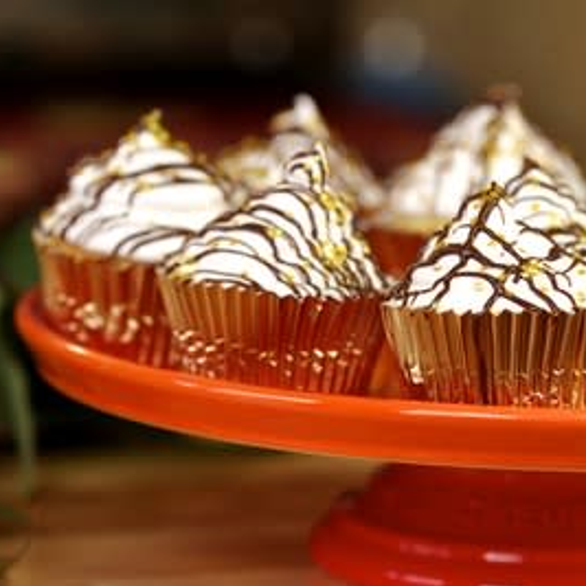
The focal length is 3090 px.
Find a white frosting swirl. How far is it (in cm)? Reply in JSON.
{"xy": [501, 266], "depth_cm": 83.5}
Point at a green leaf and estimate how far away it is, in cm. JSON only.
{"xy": [7, 378], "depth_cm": 99.8}
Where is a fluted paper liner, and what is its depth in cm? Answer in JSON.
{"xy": [510, 356], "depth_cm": 82.8}
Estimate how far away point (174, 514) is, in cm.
97.1
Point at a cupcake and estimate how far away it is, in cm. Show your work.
Position in the image: (124, 240)
Edges: (82, 343), (159, 115)
Apparent span = √((159 − 82)² + (343 − 115)²) = 241 px
Real span ≈ 7.2 cm
Distance = focal length × real span ÷ apparent span = 3090 × 7.2 ÷ 241 = 92.3 cm
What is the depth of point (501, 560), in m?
0.87
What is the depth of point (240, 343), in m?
0.87
